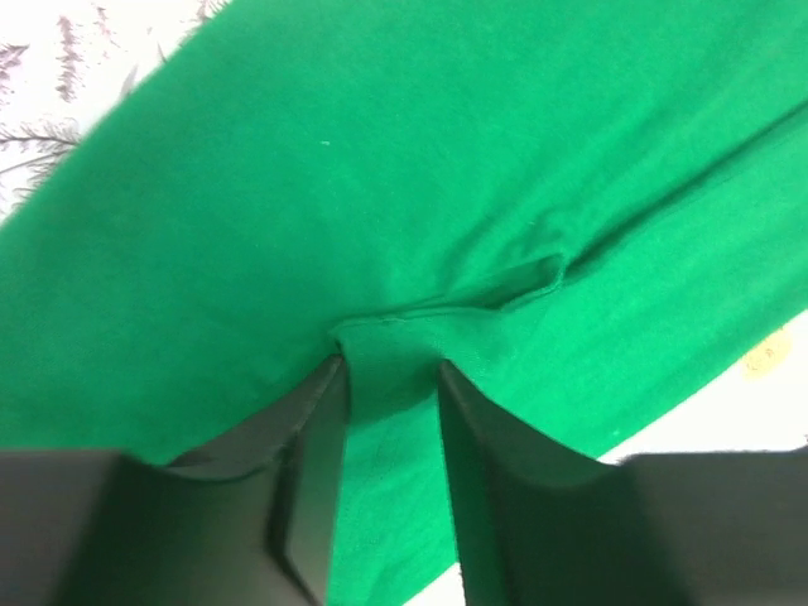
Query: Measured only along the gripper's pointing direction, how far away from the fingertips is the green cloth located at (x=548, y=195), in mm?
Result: About 48 mm along the axis.
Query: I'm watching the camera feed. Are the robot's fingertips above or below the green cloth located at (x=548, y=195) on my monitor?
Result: In the picture, the robot's fingertips are below the green cloth located at (x=548, y=195).
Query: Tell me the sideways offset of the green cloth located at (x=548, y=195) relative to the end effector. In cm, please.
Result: From here, 5.1 cm right.
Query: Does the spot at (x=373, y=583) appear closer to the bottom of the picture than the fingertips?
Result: Yes.
